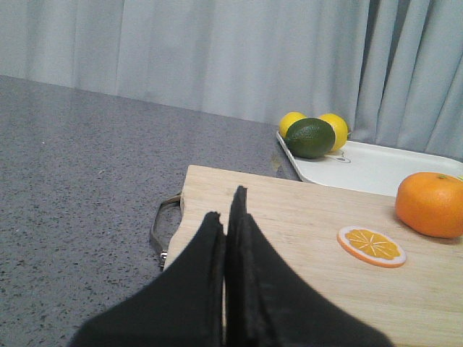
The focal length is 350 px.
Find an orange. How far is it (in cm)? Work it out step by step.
Location: (430, 196)
Edge pixels: (428, 172), (428, 235)
Size in the image = 235 - 172 = 63 px
Real size ≈ 6.4 cm
Distance = focal length * real size / size in the image = 350 * 6.4 / 63 = 35.6 cm
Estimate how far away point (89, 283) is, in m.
0.230
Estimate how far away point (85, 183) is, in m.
0.358
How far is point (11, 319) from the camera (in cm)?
19.3
